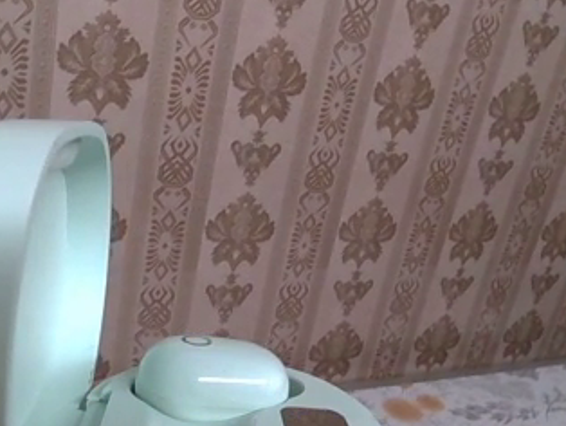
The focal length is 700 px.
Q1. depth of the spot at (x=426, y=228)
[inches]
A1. 29.3

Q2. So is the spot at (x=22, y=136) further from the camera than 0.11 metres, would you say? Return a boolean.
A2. False

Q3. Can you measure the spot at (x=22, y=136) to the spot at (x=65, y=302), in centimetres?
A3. 4.0

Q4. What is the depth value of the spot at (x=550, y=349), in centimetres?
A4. 93.0

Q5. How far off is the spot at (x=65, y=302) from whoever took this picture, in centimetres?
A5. 9.5

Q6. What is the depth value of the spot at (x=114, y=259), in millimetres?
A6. 585

